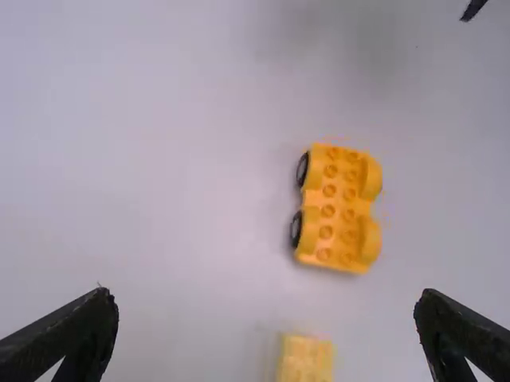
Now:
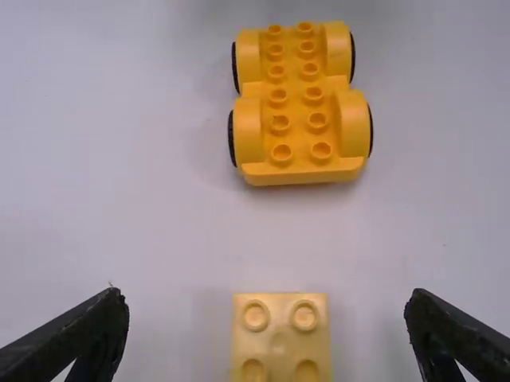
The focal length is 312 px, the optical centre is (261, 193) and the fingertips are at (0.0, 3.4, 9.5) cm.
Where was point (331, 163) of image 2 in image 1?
[350, 266]
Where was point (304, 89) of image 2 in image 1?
[345, 208]
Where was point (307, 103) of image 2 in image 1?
[346, 220]
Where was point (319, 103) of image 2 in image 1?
[352, 221]
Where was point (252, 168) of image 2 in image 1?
[304, 257]
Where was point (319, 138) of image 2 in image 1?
[347, 247]
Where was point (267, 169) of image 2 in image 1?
[313, 260]
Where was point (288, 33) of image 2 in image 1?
[342, 158]
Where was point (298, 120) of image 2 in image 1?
[338, 232]
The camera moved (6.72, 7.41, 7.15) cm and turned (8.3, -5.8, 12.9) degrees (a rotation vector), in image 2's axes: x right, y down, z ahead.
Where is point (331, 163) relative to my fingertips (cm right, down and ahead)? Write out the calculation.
Same point in image 1: (350, 266)
Lens distortion: small
With the camera's turn undone = (350, 266) rotated by (-8.3, 5.8, -12.9) degrees = (410, 291)
Shift in y = 291 − 163 = 128 px
Pixels from centre = 291 − 193 = 98 px
Depth = (focal length × move down − pixels from centre × move ahead) ÷ shift = (312 × 7.41 − 98 × 7.15) ÷ 128 = (2311.92 − 700.7) ÷ 128 = 1611.22 ÷ 128 = 12.6 cm
Right of the camera = (x − centre x) × depth ÷ focal length = (331 − 261) × 12.6 ÷ 312 = 2.8 cm
Down from the camera = (y − centre y) × depth ÷ focal length = (163 − 193) × 12.6 ÷ 312 = -1.2 cm
Offset = (right, down, depth) − fingertips = (2.8, -1.2, 12.6) − (0.0, 3.4, 9.5) = (2.8, -4.6, 3.1) cm
Would closing now pinch that exact spot? no
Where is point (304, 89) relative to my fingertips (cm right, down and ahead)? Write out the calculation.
Same point in image 1: (345, 208)
Lens distortion: small
With the camera's turn undone = (345, 208) rotated by (-8.3, 5.8, -12.9) degrees = (388, 231)
Shift in y = 231 − 89 = 142 px
Pixels from centre = 231 − 193 = 38 px
Depth = (focal length × move down − pixels from centre × move ahead) ÷ shift = (312 × 7.41 − 38 × 7.15) ÷ 142 = (2311.92 − 271.7) ÷ 142 = 2040.22 ÷ 142 = 14.4 cm
Right of the camera = (x − centre x) × depth ÷ focal length = (304 − 261) × 14.4 ÷ 312 = 2.0 cm
Down from the camera = (y − centre y) × depth ÷ focal length = (89 − 193) × 14.4 ÷ 312 = -4.8 cm
Offset = (right, down, depth) − fingertips = (2.0, -4.8, 14.4) − (0.0, 3.4, 9.5) = (2.0, -8.2, 4.9) cm
Would closing now pinch that exact spot? no
